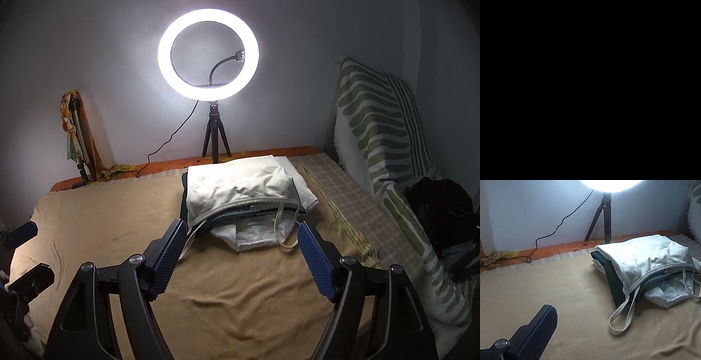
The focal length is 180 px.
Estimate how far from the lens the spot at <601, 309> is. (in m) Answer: 0.421 m or so.
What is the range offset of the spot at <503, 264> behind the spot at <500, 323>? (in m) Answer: About 0.183 m further away.
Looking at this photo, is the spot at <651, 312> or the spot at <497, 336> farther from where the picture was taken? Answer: The spot at <651, 312> sits farther back.
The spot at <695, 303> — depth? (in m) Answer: Its depth is about 0.425 m.
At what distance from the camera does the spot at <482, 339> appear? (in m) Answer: That's 0.328 m.
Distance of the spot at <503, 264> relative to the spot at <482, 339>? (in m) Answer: roughly 0.282 m
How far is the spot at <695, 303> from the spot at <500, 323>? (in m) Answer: Approximately 0.492 m.
